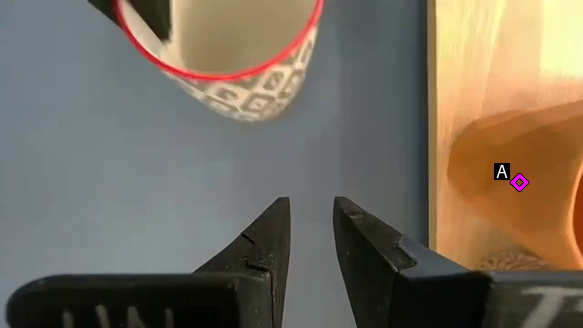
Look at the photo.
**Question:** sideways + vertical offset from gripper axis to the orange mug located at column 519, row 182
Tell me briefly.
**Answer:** Roughly 9.5 cm right and 0.0 cm up.

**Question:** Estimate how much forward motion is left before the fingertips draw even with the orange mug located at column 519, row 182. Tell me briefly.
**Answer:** About 2.8 cm, forward only.

